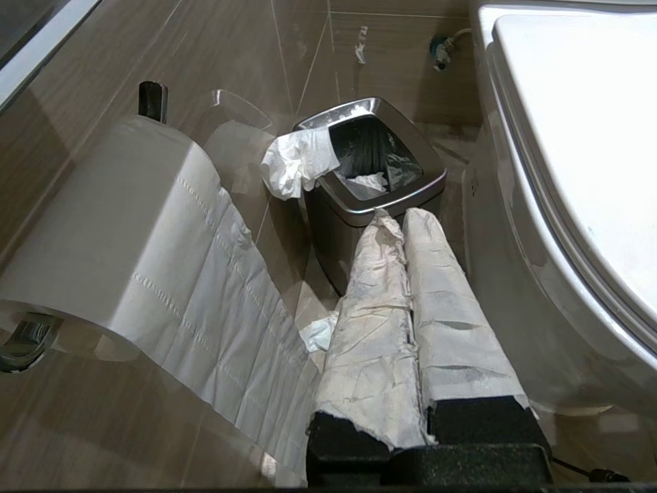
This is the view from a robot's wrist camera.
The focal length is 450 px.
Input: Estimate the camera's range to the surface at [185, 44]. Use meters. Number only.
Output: 0.362
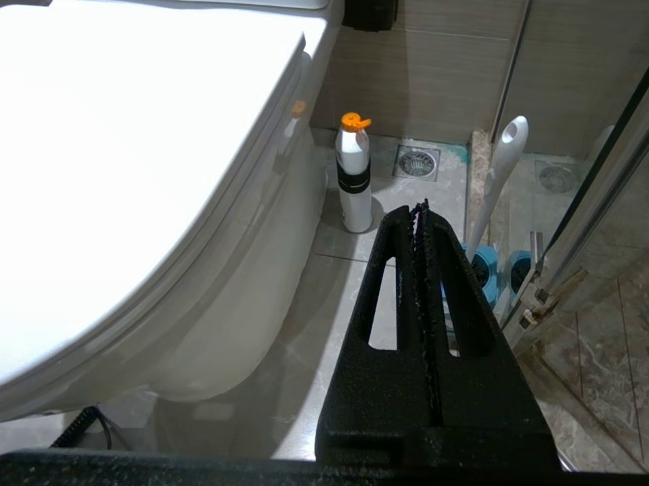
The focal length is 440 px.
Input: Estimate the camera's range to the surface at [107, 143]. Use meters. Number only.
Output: 0.438
